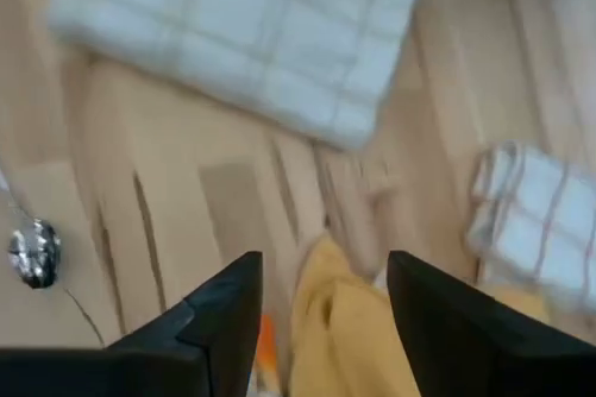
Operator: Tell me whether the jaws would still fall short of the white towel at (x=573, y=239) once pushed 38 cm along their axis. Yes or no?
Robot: no
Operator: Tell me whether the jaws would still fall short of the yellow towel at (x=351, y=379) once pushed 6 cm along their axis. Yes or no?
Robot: yes
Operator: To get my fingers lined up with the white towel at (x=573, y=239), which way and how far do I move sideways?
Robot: right: 25.6 cm
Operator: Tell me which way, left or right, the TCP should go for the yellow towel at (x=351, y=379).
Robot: right
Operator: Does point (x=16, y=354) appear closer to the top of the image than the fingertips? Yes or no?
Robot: no
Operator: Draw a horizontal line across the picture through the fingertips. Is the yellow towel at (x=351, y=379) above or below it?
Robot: below
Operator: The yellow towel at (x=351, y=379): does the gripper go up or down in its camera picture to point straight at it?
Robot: down
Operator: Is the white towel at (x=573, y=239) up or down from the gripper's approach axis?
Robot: down
